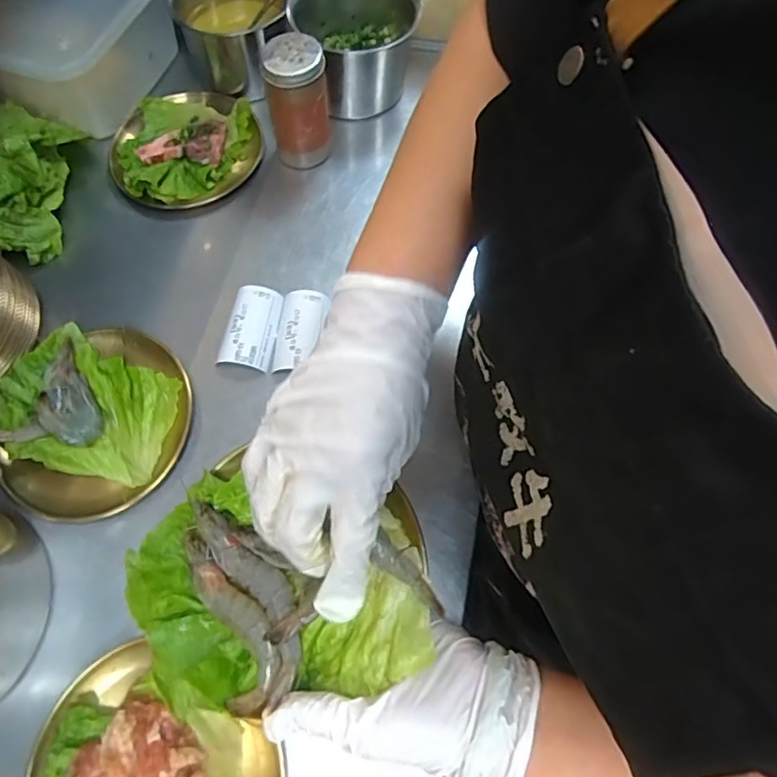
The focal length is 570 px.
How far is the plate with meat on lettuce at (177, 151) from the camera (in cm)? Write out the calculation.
Opposite edges: (110, 151), (264, 151)
True size ≈ 17.0 cm
Size in the image = 264 − 110 = 154 px
Distance from the camera = focal length × true size ÷ size in the image = 570 × 17.0 ÷ 154 = 62.9 cm
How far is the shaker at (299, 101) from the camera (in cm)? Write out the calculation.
Opposite edges: (289, 31), (303, 169)
True size ≈ 13.8 cm
Size in the image = √((303 − 289)² + (169 − 31)²) = 139 px
Distance from the camera = focal length × true size ÷ size in the image = 570 × 13.8 ÷ 139 = 56.6 cm
